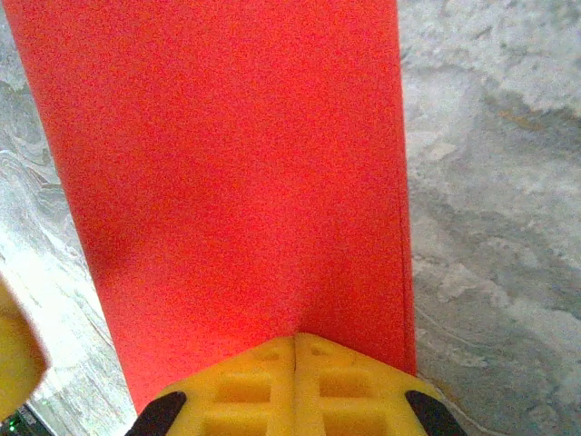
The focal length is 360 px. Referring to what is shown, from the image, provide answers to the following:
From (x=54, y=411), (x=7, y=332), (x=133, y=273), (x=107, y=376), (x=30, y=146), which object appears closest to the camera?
(x=7, y=332)

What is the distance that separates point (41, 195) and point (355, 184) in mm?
174

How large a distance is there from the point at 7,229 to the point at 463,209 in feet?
0.897

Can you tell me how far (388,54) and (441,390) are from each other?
0.217 feet

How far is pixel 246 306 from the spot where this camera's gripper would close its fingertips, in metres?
0.019

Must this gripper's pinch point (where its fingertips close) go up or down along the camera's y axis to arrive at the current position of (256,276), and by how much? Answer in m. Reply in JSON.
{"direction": "up", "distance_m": 0.020}

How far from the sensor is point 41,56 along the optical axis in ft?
0.408

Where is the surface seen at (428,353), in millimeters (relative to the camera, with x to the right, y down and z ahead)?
(28, 28, 72)

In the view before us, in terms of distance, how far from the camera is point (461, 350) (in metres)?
0.068

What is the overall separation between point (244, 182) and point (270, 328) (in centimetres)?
4.1

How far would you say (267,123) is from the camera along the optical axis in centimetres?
7.8

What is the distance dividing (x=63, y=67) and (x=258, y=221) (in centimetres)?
9.2

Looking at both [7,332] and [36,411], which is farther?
[36,411]

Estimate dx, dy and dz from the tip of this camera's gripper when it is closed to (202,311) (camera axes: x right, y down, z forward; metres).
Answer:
(-0.030, -0.006, 0.020)

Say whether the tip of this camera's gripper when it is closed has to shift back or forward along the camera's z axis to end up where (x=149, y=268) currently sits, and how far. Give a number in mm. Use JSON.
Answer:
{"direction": "forward", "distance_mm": 34}

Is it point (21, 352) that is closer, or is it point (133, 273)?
point (21, 352)

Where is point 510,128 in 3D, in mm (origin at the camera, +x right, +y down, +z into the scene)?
(33, -13, 53)

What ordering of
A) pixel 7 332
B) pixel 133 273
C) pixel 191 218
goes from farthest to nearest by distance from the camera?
pixel 133 273
pixel 191 218
pixel 7 332

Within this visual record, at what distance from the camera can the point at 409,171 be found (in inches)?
2.51

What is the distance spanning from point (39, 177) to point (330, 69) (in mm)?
167

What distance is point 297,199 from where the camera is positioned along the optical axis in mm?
80

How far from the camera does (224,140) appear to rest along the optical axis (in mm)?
87

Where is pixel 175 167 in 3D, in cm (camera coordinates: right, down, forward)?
(-3.3, -1.5, 10.1)

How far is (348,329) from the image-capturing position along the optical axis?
82 mm

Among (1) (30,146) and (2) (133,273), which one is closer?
(2) (133,273)

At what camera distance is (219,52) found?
8.0cm

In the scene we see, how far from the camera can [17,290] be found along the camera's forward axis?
26.2cm
